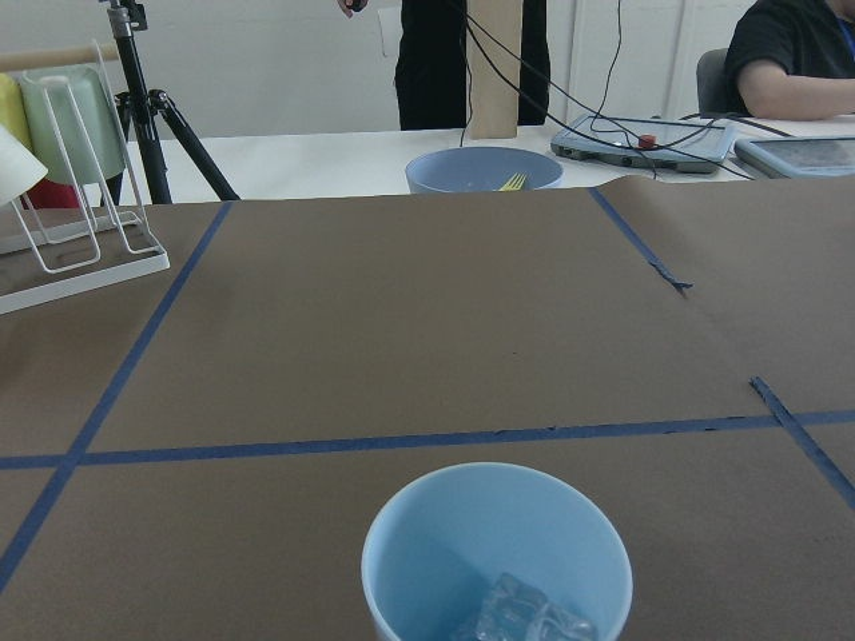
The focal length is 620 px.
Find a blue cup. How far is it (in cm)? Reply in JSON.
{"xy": [468, 524], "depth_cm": 22.1}
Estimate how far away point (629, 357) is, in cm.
41.2
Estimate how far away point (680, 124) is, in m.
1.183
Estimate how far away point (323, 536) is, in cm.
29.2
